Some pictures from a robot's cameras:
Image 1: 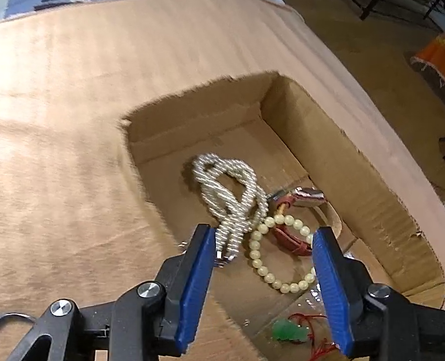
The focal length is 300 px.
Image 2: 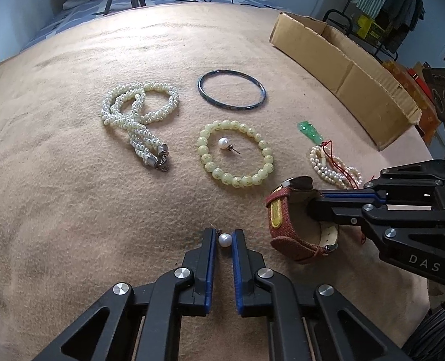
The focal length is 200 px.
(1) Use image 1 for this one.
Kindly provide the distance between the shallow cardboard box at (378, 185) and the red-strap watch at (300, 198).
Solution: Around 0.071 m.
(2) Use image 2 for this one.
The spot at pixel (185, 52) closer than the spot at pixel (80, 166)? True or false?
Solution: False.
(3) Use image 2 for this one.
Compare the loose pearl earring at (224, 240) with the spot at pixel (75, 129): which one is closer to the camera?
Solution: The loose pearl earring at (224, 240) is nearer.
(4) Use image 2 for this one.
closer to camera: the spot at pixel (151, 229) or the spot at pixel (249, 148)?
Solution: The spot at pixel (151, 229) is closest.
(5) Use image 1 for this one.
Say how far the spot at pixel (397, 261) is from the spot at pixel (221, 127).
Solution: About 0.213 m, straight-line.
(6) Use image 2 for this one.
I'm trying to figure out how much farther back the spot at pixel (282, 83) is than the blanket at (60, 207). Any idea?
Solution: 0.105 m more distance.
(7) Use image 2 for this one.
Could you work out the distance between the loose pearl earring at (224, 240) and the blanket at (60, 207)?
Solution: It comes to 0.122 m.
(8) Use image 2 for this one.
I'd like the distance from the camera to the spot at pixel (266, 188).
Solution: Around 0.144 m.
